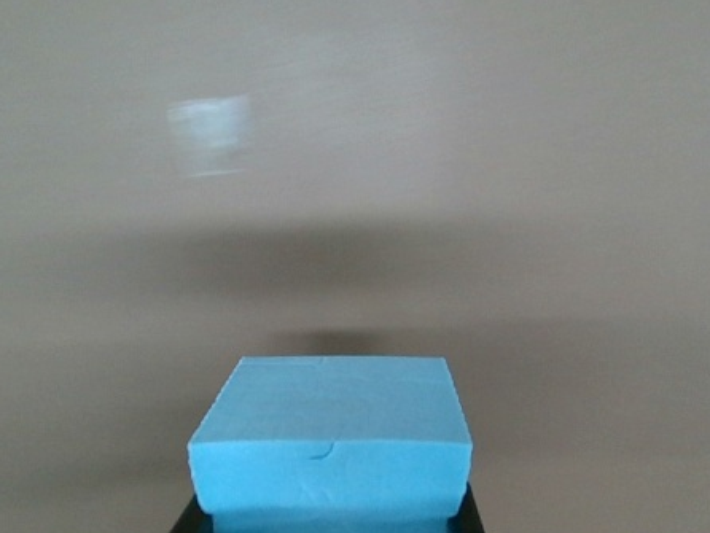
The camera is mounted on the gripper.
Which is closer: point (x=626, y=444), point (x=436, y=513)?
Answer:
Point (x=436, y=513) is nearer.
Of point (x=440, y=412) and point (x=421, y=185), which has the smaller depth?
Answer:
Point (x=440, y=412) is closer.
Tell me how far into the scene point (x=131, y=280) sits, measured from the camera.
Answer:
Estimated at 0.252 m.
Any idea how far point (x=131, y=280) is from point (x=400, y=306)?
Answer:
It's about 0.111 m.
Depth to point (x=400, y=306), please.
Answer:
Close to 0.260 m.
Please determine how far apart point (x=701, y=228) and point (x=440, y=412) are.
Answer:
approx 0.179 m
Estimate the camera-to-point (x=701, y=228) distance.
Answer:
Estimated at 0.261 m.
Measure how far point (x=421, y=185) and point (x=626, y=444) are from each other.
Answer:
roughly 0.152 m
